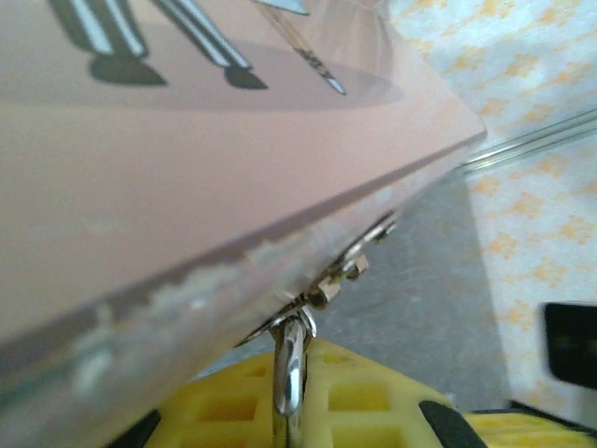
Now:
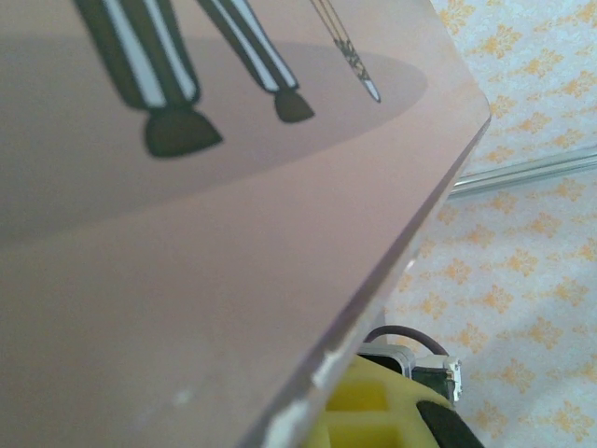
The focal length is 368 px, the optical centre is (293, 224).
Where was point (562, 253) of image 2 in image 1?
out of view
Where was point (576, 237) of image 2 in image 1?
out of view
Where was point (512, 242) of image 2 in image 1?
out of view
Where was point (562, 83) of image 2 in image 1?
out of view
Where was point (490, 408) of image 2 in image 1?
out of view
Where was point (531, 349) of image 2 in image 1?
out of view
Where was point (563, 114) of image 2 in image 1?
out of view
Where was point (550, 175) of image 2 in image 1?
out of view
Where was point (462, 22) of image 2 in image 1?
out of view
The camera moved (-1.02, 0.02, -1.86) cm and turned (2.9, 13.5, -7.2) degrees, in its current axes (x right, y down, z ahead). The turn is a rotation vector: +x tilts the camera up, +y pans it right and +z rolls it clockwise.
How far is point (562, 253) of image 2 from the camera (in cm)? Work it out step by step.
Same point in image 1: out of view, so can't triangulate
Depth by eye ≈ 71.9 cm
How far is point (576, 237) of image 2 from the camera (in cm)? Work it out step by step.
Same point in image 1: out of view, so can't triangulate
Depth by eye ≈ 72.1 cm
